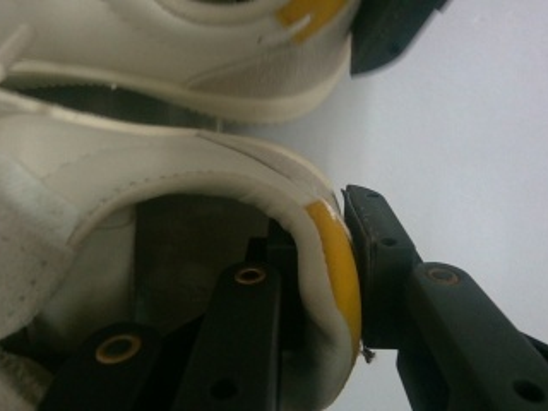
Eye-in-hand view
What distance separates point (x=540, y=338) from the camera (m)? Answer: 0.135 m
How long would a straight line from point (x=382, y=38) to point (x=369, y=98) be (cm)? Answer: 5.7 cm
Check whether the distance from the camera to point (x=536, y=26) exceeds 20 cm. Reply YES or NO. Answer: NO
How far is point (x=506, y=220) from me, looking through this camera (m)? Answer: 0.135 m
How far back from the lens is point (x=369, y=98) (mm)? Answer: 139 mm
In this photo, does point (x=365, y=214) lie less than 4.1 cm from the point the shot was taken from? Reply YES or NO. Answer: NO
